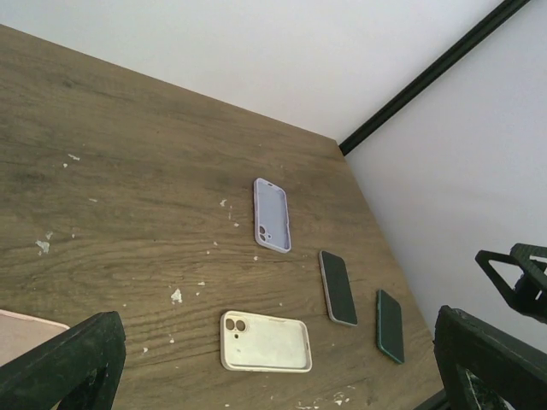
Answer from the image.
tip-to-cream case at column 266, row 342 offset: Left: 0.6 inches, down: 12.2 inches, forward: 11.2 inches.
